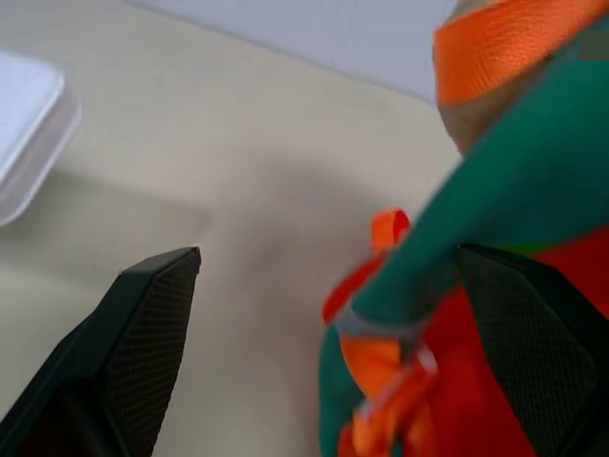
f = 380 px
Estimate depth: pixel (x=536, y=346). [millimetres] ~70 millimeters
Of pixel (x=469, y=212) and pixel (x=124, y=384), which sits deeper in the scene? pixel (x=469, y=212)
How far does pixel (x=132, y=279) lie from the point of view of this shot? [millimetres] ~74 millimeters
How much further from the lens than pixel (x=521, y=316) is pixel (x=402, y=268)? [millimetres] ~26 millimeters
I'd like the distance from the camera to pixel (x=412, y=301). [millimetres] ~105 millimeters
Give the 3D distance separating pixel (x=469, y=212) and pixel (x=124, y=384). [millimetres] ~81 millimeters
